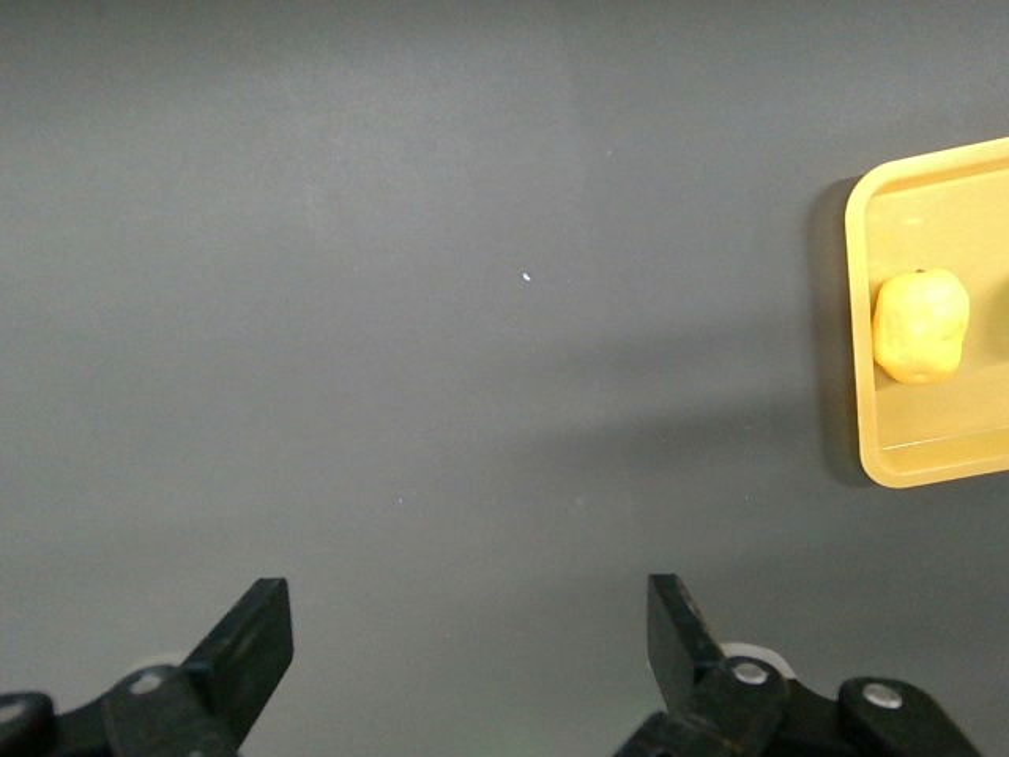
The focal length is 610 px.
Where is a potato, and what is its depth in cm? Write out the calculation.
Pixel: (918, 322)
Edges: (921, 270), (921, 384)
Size in the image = 384 - 270 = 114 px
Actual size: about 8.8 cm
Distance = focal length * actual size / size in the image = 610 * 8.8 / 114 = 47.1 cm
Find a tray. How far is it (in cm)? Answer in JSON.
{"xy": [932, 456], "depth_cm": 51.4}
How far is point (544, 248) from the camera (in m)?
0.489
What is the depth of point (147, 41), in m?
0.455
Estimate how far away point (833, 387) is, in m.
0.514
